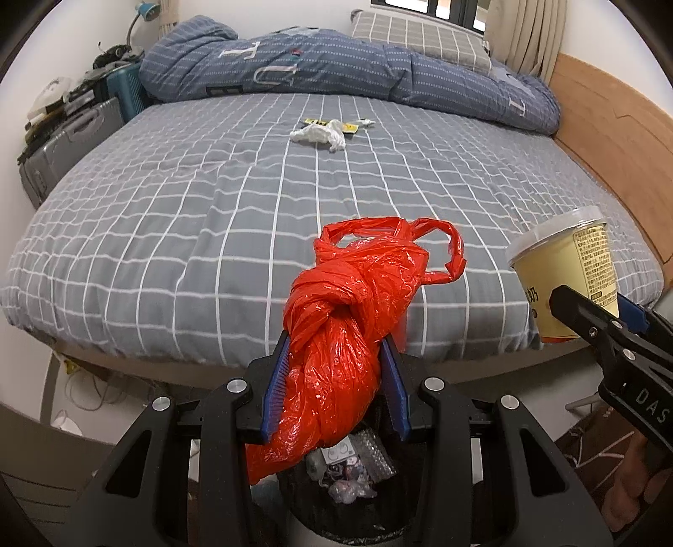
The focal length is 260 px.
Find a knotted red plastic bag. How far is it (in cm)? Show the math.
Position in the image: (348, 336)
Edges: (284, 307), (379, 373)
Size in pixels = √((379 − 284)² + (373 − 307)²) = 116 px
Actual size ≈ 4.7 cm
Depth = focal length × actual size ÷ size in pixels = 260 × 4.7 ÷ 116 = 10.5 cm
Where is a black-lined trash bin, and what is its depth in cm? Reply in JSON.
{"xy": [303, 496], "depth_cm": 33.4}
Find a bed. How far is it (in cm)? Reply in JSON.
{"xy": [168, 219], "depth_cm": 26.6}
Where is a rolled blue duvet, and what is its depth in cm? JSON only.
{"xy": [336, 63], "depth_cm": 63.1}
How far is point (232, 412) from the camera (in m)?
0.063
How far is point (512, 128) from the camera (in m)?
0.842
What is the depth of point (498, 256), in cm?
25.9
